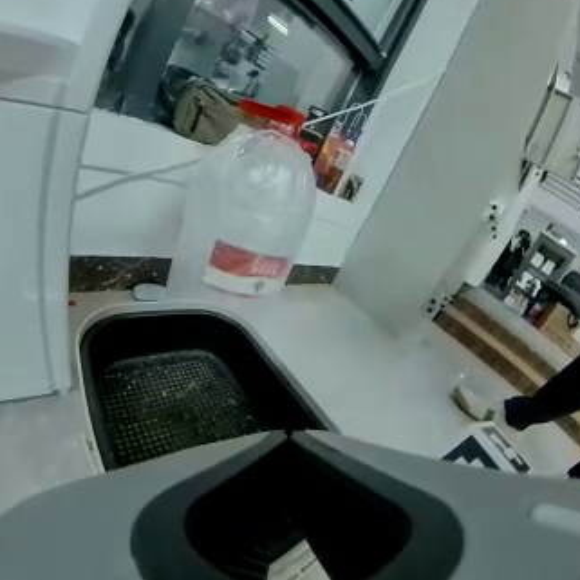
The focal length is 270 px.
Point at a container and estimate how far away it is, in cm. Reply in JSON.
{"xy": [248, 206], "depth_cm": 46.0}
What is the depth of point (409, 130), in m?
1.010
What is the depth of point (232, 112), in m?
0.648
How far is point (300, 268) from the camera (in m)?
1.103
